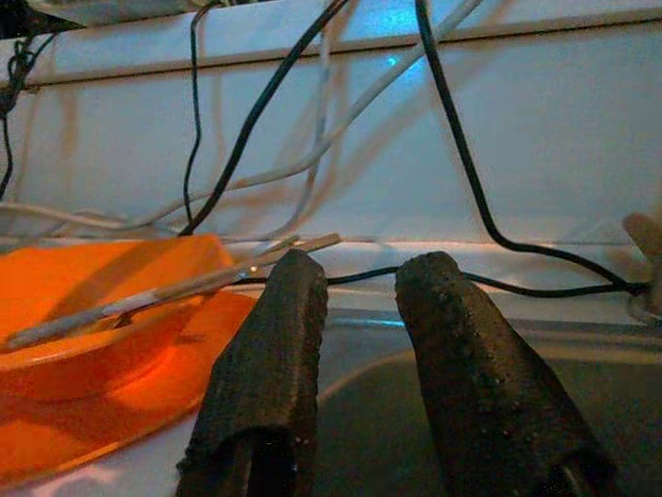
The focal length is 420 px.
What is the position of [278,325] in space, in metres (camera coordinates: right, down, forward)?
(-0.009, 0.014, 0.071)

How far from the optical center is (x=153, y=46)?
0.343 m

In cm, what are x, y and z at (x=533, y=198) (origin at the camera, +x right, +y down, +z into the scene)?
(15.7, -3.6, 32.0)

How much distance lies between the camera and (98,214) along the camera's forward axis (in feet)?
1.380

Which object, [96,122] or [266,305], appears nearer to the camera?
[266,305]

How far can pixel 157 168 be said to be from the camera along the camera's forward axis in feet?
1.273

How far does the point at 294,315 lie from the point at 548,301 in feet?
0.979

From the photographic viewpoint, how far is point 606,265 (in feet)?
1.023

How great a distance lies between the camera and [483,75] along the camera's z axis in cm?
30.2

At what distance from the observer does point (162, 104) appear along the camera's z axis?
0.371 meters

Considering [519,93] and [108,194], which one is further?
[108,194]

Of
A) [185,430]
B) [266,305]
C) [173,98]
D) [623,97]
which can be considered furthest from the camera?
[173,98]

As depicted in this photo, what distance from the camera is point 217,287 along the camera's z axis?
242mm

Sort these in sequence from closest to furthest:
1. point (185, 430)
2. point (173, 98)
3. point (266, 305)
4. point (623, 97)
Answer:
point (266, 305) → point (185, 430) → point (623, 97) → point (173, 98)

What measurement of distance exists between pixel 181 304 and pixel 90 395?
0.072 metres

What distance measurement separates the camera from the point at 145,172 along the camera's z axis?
39.3 cm

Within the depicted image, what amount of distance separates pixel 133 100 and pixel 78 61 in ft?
0.181

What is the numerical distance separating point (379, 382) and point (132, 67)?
330 mm

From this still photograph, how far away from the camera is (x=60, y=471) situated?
180mm

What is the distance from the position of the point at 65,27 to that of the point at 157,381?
0.323m

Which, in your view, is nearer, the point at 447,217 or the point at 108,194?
the point at 447,217

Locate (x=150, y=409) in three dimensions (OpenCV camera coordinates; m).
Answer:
(-0.096, 0.088, 0.220)

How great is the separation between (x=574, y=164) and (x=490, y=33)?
113 millimetres
